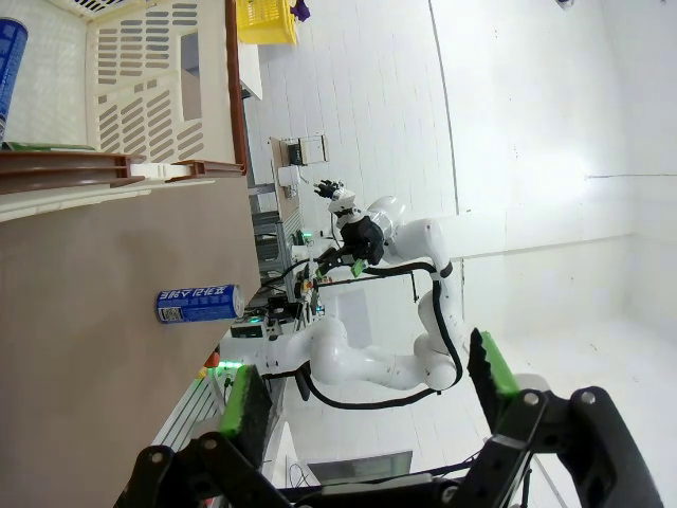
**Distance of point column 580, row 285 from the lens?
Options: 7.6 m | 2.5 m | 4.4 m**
4.4 m

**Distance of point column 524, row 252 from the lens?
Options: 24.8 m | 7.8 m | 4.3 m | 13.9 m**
4.3 m

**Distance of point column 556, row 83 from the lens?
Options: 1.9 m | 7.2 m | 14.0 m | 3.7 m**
3.7 m

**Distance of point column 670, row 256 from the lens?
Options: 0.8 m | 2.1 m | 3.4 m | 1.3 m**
3.4 m

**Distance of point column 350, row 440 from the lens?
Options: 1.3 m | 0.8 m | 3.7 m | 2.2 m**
3.7 m

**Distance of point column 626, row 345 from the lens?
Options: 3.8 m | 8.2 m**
3.8 m

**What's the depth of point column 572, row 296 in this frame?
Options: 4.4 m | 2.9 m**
4.4 m

